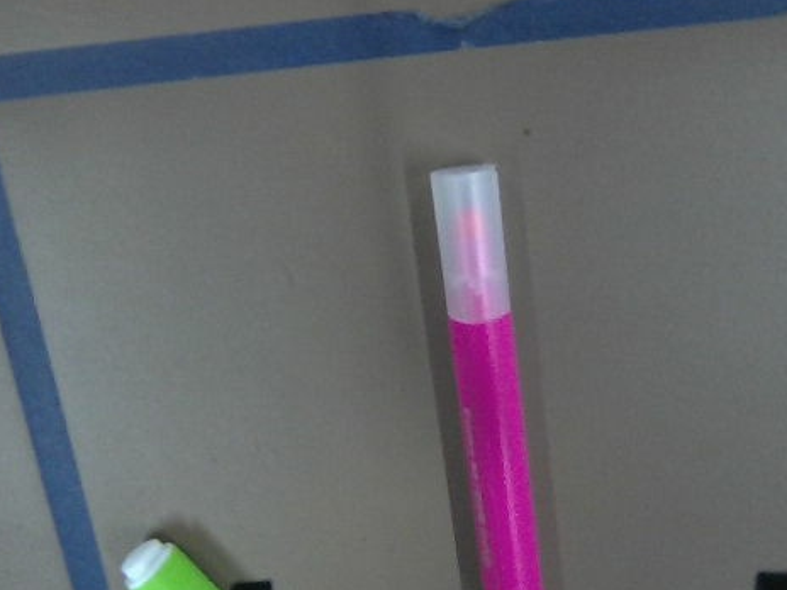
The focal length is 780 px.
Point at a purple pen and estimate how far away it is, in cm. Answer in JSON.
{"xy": [465, 192], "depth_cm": 17.9}
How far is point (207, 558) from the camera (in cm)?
21.5
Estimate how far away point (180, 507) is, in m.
0.211
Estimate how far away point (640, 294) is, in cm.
19.5
